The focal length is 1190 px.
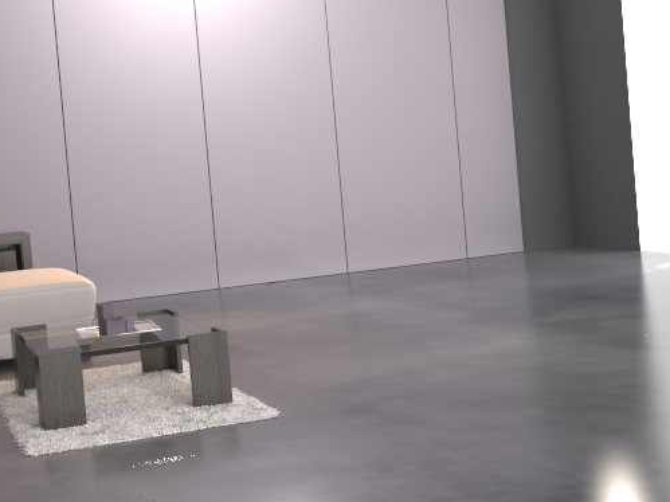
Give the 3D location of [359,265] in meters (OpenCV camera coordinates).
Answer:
(0.18, 0.10, 8.92)

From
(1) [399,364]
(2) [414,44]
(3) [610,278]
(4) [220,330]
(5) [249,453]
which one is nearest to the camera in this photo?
(5) [249,453]

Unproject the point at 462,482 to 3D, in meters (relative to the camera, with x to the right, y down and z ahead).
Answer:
(0.34, 0.62, 3.27)

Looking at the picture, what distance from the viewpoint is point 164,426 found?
4.16 m

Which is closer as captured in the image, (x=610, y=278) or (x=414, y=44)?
(x=610, y=278)

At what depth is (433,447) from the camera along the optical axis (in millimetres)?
3653

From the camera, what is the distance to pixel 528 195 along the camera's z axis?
31.0 ft

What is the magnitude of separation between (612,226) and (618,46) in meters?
1.36

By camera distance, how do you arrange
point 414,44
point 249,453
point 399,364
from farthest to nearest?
1. point 414,44
2. point 399,364
3. point 249,453

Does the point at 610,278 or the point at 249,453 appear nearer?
the point at 249,453

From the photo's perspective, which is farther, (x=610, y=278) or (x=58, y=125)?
(x=58, y=125)

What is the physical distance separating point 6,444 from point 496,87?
6.00 meters

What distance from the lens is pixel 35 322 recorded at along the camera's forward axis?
5.70m

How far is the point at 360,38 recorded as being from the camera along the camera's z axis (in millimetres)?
8833

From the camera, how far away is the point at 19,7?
7.91m

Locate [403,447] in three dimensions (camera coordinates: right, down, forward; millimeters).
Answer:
(207, 598, 3680)

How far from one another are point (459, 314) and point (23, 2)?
12.4 ft

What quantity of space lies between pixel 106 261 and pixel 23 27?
170 cm

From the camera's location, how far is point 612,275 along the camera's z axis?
747 centimetres

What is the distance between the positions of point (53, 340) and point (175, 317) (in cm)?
59

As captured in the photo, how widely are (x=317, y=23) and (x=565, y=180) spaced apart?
2.42m

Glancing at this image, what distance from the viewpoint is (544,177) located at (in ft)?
31.1

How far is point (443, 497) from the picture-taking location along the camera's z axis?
3.14 metres
